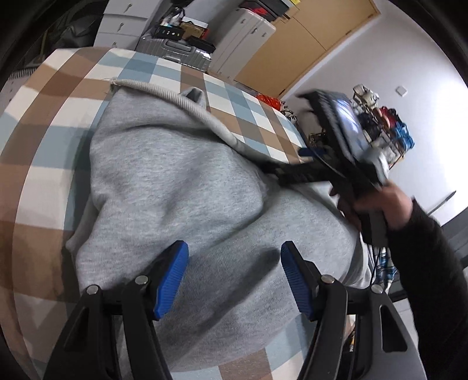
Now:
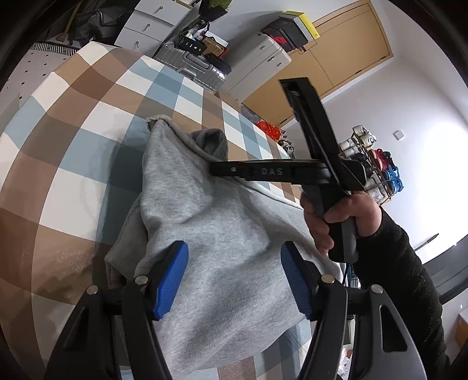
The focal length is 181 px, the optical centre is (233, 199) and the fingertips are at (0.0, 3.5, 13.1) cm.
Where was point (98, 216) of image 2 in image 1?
[66, 204]
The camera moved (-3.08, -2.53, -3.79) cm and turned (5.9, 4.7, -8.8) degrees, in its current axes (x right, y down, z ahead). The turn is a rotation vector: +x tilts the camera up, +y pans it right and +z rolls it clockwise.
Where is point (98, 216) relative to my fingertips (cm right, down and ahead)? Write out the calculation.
Same point in image 1: (66, 204)
Lens distortion: too large to triangulate
Depth by eye ≈ 13.2 cm
Right of the camera ≈ -12.3 cm
Down from the camera ≈ 1.6 cm
From the fingertips = (right, down, depth) − fingertips = (-12.3, 1.6, 13.2) − (0.0, 3.5, 13.1) = (-12.3, -1.9, 0.1) cm
Between the fingers? no
